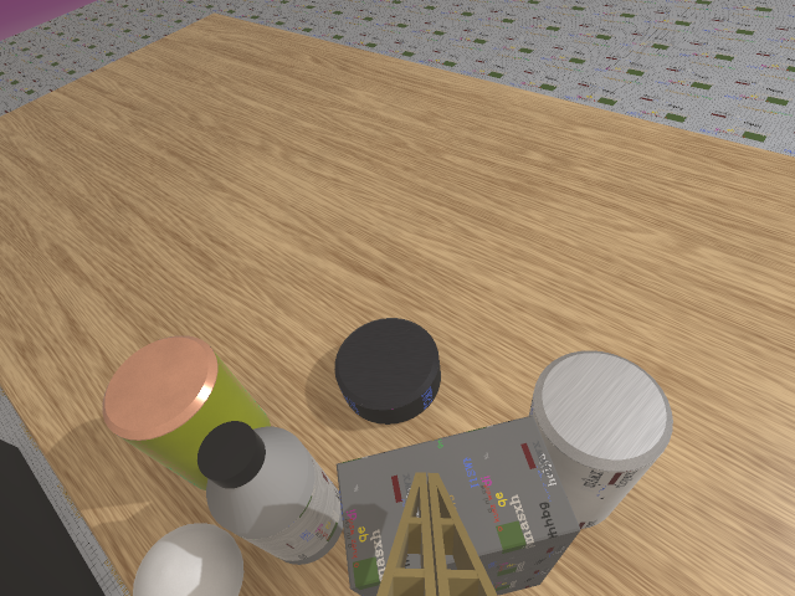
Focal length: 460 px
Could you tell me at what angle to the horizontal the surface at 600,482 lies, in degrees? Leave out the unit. 90
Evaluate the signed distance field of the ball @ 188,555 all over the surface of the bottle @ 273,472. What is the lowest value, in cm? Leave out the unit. 1
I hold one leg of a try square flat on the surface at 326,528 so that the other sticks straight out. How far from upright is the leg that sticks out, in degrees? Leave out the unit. 90
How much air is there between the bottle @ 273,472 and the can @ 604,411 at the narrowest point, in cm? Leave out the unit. 13
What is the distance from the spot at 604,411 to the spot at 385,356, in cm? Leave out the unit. 18
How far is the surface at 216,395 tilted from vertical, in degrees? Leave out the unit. 1
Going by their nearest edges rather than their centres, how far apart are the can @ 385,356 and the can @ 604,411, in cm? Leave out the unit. 8
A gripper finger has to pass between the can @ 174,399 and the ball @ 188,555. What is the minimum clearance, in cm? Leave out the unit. 3
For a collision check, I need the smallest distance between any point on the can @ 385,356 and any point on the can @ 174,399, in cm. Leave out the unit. 6
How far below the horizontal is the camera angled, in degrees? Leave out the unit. 50
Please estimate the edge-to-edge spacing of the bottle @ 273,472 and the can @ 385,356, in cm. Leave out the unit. 5
